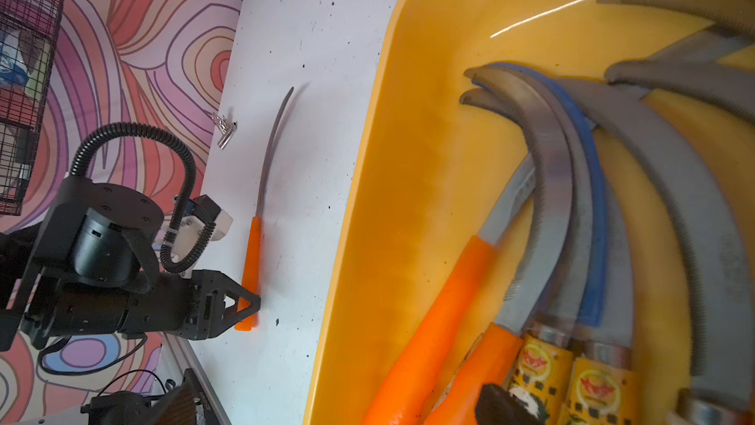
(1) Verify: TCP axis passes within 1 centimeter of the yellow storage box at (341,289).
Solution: no
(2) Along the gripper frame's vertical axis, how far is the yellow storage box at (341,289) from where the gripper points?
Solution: 2.6 cm down
